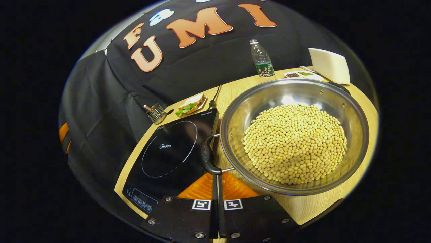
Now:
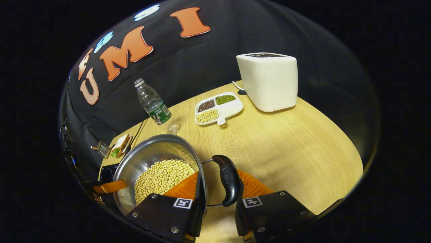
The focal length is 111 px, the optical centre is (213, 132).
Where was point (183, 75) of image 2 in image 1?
hidden
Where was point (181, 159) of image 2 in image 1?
hidden
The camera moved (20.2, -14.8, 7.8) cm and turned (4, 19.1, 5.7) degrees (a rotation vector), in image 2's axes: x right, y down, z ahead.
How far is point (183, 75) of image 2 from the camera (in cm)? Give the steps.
In image 1: hidden, so can't triangulate
Estimated depth ≈ 49.2 cm
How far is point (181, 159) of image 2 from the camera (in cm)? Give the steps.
In image 1: hidden, so can't triangulate
Estimated depth ≈ 21.5 cm
